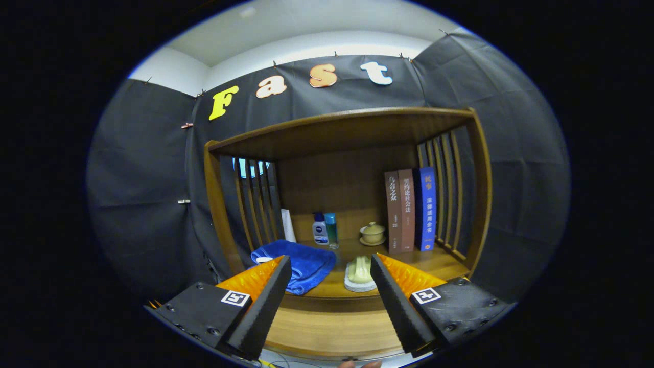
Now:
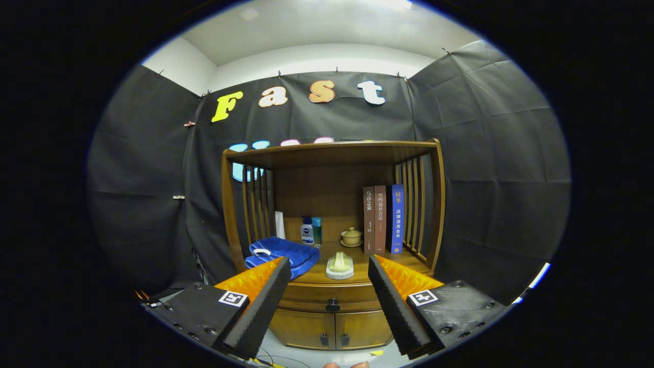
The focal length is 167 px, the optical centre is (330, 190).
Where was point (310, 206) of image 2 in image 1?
[322, 201]
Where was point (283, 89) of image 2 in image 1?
[280, 77]
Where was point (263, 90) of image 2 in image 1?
[259, 81]
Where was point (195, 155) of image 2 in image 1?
[197, 155]
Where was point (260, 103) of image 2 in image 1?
[258, 94]
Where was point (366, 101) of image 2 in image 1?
[372, 82]
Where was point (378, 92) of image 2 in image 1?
[383, 72]
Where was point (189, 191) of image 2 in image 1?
[194, 194]
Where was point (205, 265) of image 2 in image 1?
[218, 268]
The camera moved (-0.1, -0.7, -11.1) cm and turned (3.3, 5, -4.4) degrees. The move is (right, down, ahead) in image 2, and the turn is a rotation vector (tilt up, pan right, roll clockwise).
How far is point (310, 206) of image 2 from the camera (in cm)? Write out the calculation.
Match in image 1: (322, 201)
Lens distortion: small
Corrected for the turn = (322, 201) rotated by (-3.3, -5, 4.4) degrees = (306, 210)
Parallax in x = 306 - 310 = -4 px, too small to triangulate
Estimated depth ≈ 71.6 cm
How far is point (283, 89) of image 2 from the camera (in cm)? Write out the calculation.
Match in image 1: (280, 77)
Lens distortion: too large to triangulate
Estimated depth ≈ 104.9 cm
